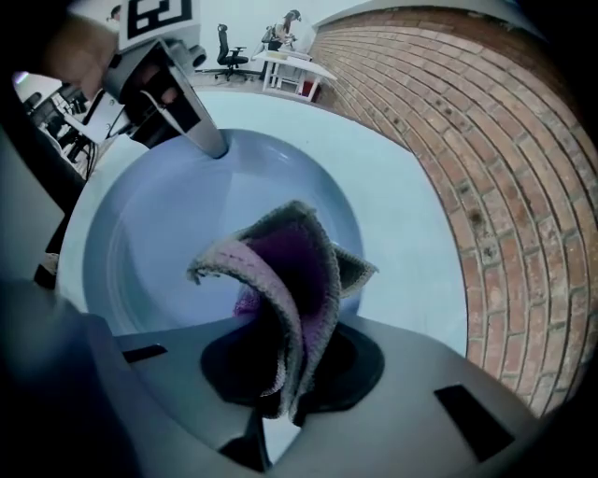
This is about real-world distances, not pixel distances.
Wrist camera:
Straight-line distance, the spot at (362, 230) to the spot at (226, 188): 17 cm.
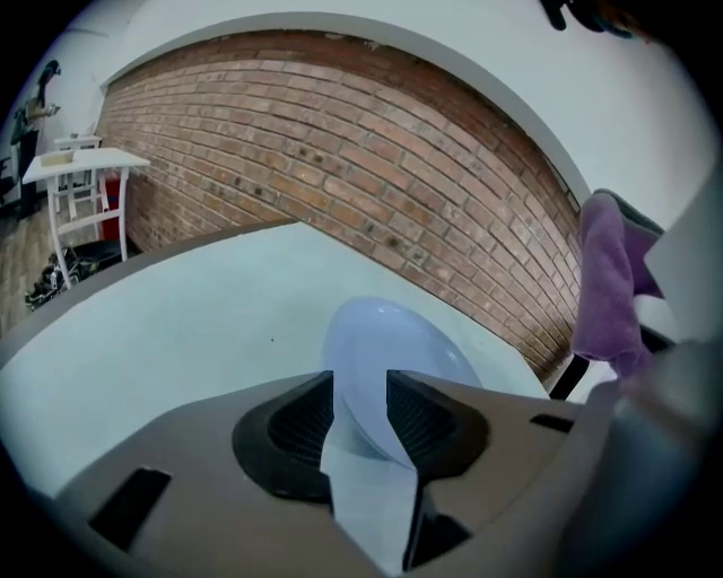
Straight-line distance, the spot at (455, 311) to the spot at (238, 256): 67 cm.
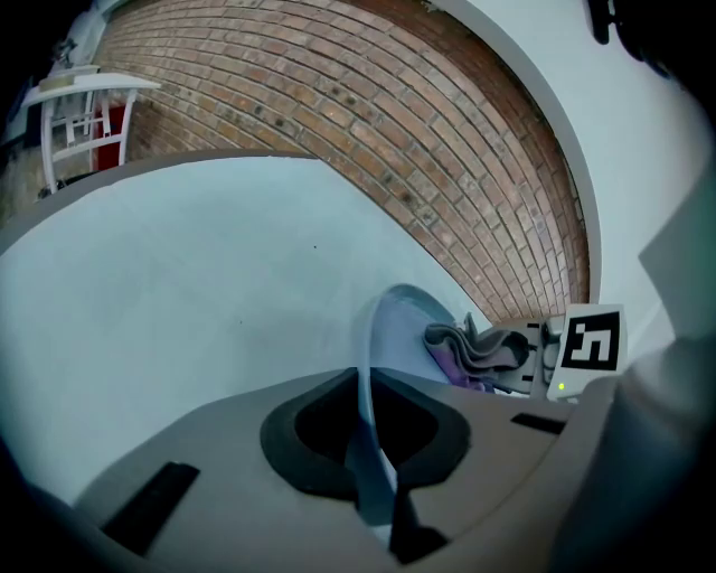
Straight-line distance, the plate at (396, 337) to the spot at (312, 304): 8 cm.
